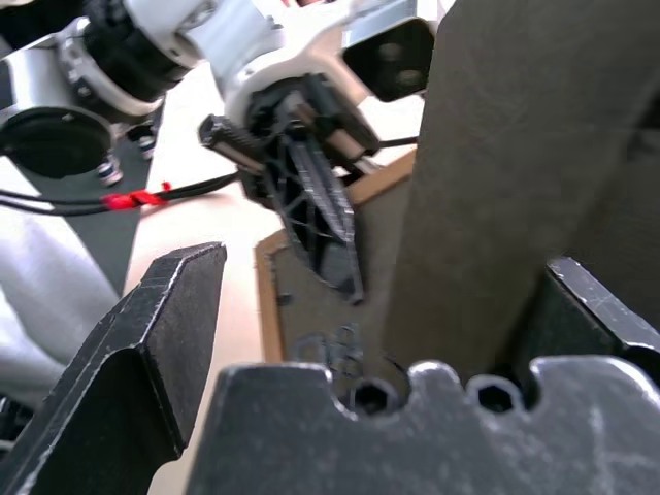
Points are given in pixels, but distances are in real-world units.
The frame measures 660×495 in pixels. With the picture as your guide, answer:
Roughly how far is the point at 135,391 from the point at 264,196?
0.395 ft

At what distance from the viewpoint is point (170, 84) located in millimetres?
244

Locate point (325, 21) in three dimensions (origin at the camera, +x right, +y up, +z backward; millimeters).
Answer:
(0, 88, -157)

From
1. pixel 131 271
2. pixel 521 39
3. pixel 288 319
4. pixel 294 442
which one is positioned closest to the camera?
pixel 294 442

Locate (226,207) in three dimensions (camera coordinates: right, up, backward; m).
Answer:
(-0.086, 0.034, -0.356)

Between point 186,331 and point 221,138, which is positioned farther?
point 221,138

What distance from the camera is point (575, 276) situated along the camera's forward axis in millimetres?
74

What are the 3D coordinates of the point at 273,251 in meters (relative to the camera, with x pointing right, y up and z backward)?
(-0.019, -0.002, -0.157)

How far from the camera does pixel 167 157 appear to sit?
0.427 metres

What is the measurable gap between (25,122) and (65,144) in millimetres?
23

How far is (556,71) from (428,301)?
56 millimetres

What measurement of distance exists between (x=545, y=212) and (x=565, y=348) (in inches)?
1.02

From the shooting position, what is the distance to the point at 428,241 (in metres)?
0.097

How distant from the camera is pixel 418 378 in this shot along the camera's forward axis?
52 millimetres

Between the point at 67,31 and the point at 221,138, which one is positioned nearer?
the point at 221,138

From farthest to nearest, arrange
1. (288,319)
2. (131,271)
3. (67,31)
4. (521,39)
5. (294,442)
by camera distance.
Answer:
(131,271), (67,31), (288,319), (521,39), (294,442)

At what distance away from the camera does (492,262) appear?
8.7 cm

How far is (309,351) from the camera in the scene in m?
0.130

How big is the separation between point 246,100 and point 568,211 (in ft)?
0.438

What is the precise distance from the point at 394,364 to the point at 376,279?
26 millimetres

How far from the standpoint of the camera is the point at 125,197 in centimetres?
35.3

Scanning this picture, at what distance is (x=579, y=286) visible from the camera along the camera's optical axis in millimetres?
72

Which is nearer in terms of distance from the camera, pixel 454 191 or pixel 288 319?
pixel 454 191
